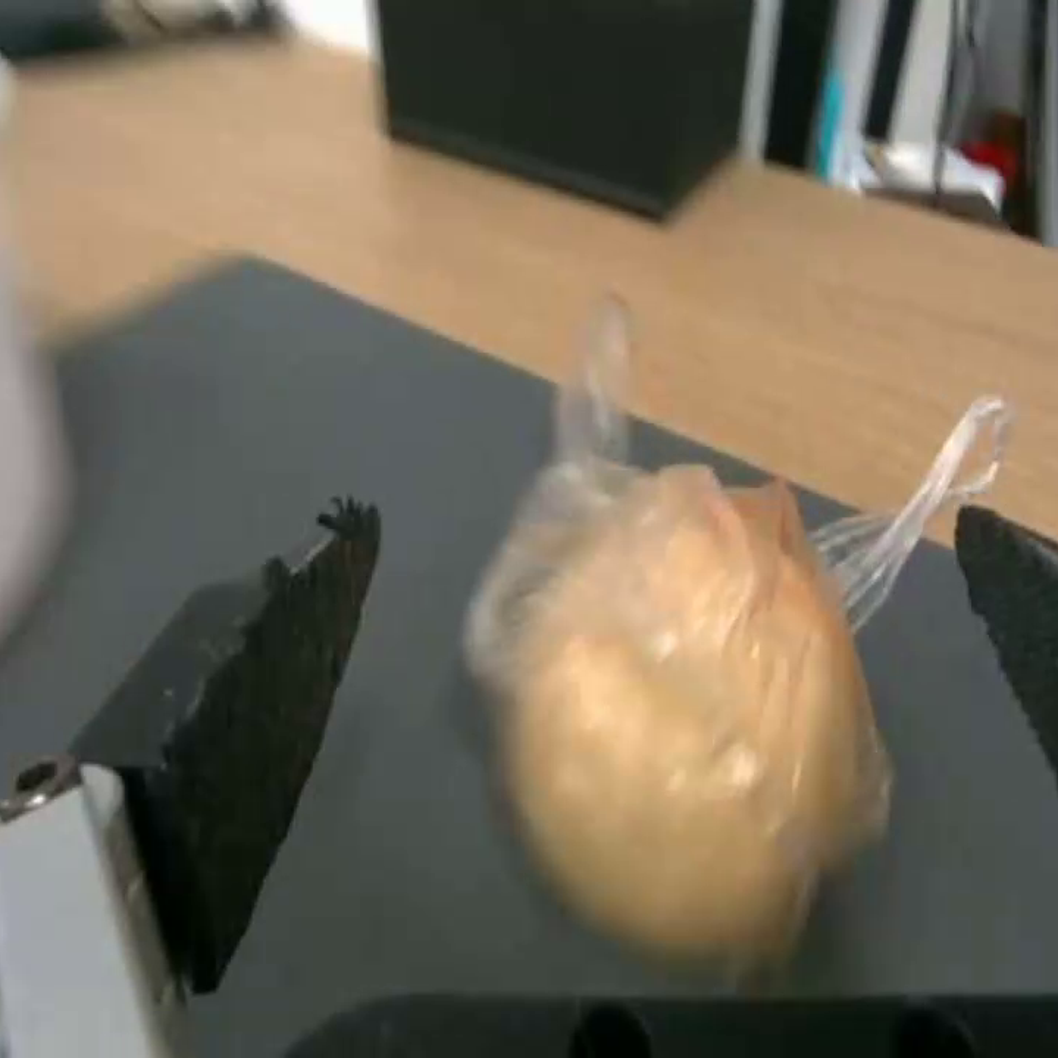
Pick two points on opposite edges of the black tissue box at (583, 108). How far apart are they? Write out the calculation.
Real span ≈ 21.0 cm
Opposite edges: (387, 108), (741, 108)
Apparent span = 741 - 387 = 354 px
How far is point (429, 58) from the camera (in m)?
0.408
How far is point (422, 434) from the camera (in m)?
0.238
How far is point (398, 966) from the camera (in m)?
0.136
